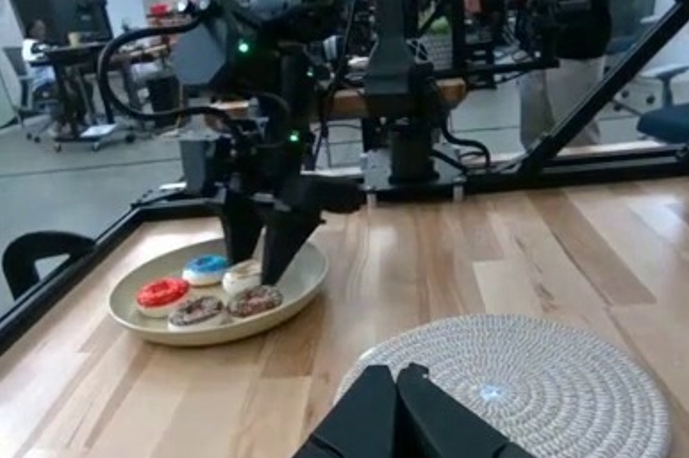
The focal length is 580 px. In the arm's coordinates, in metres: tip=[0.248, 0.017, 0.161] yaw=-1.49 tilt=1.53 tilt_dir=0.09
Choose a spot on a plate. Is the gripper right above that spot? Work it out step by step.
Plate: at (300, 282)
Going straight down, the gripper lands: below the picture
Gap right in the picture: about -0.072 m
Gap up in the picture: about 0.415 m
Picture right, in the arm's axes = (cos(yaw), sin(yaw)) = (cos(-1.49), sin(-1.49)) = (0.081, -0.997)
Picture up, in the arm's axes = (-sin(yaw), cos(yaw)) = (0.997, 0.081)
Move = gap right * picture right + gap up * picture up = -0.072 * (0.081, -0.997) + 0.415 * (0.997, 0.081) = (0.408, 0.105) m
New position = tip + move = (0.248, 0.017) + (0.408, 0.105) = (0.656, 0.122) m
Length of the move = sqrt(0.408^2 + 0.105^2) = 0.421 m
Lined up (within 0.02 m)? 0.421 >= 0.02, so no
